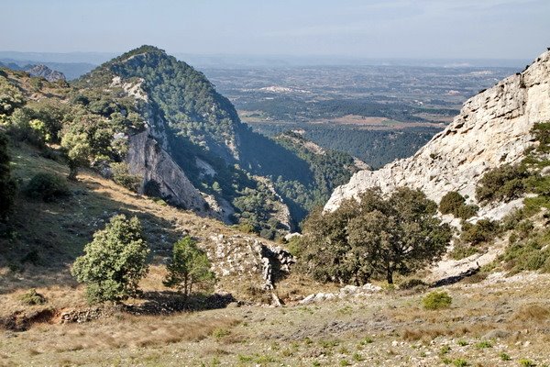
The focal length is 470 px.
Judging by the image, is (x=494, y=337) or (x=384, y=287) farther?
(x=384, y=287)

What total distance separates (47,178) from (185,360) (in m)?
35.4

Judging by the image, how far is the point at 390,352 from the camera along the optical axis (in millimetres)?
19188

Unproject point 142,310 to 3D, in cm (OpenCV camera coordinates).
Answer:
(-929, 891, 3291)

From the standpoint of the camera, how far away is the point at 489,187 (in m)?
54.2

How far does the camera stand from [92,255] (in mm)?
32344

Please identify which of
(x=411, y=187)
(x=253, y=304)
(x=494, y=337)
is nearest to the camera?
(x=494, y=337)

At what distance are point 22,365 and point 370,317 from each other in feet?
57.7

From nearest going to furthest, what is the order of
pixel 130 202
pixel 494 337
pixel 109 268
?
pixel 494 337 → pixel 109 268 → pixel 130 202

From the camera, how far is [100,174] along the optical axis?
72.6 m

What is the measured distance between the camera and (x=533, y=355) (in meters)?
16.1

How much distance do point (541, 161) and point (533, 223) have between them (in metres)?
15.3

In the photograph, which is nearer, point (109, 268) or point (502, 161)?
point (109, 268)

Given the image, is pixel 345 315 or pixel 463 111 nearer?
pixel 345 315

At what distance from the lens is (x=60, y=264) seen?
3816 cm

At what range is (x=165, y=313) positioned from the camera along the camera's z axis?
33312 mm

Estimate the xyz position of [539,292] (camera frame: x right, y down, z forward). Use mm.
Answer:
(14484, 5949, 25688)

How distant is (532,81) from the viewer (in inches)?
2584

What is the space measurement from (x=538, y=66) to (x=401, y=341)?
195 feet

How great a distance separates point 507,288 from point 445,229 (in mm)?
17140

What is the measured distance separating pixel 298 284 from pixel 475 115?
43391 millimetres

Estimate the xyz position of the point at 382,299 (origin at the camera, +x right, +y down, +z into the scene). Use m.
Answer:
(7.17, 7.72, 31.23)

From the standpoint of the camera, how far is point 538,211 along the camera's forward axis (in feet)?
149
